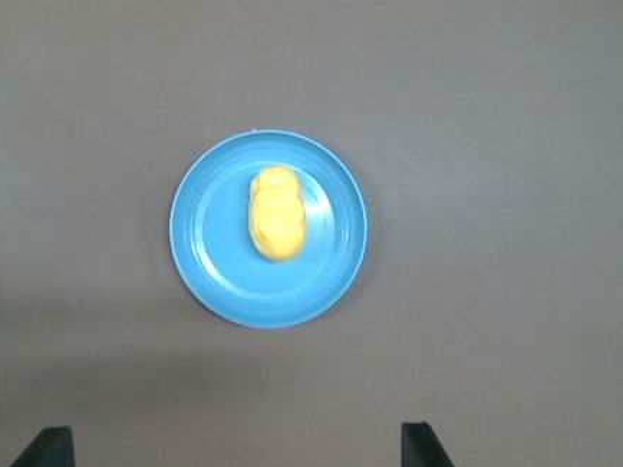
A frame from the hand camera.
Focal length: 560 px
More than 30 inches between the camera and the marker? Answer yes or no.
I can't spot any marker.

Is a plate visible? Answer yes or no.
yes

